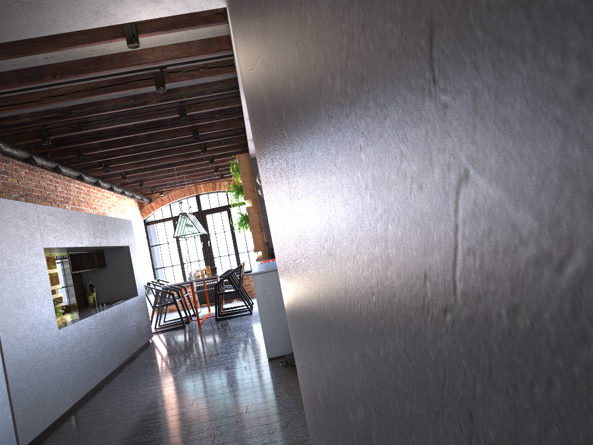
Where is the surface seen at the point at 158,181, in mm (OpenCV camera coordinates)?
(-2689, -860, 10000)

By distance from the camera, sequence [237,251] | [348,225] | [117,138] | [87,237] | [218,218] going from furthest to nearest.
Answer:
1. [218,218]
2. [237,251]
3. [117,138]
4. [87,237]
5. [348,225]

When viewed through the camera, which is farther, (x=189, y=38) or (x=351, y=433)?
(x=189, y=38)

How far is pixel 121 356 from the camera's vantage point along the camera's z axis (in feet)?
19.6

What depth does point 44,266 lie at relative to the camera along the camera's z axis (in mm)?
4365

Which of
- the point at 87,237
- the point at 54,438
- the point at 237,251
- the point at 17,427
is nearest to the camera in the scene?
the point at 17,427

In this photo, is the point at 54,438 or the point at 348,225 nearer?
the point at 348,225

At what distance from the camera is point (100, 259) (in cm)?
718

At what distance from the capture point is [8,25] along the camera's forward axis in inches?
102

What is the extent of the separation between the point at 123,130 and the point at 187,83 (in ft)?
4.67

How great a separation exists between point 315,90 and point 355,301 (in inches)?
5.1

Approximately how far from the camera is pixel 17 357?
3642 millimetres

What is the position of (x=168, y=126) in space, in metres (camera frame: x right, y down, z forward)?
(-1.49, -1.16, 5.95)

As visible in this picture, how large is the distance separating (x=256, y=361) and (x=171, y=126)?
9.42ft

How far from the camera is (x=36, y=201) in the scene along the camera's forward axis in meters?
6.15

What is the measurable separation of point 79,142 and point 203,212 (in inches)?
217

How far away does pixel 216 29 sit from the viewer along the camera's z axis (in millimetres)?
3820

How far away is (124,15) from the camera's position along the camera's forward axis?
8.88 feet

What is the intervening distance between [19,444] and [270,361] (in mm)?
2107

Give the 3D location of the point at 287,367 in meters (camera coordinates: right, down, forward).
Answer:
(-0.08, 1.23, 4.46)

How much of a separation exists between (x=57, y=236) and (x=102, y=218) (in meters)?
1.52

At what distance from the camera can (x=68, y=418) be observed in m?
4.19

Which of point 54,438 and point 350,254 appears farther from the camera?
point 54,438
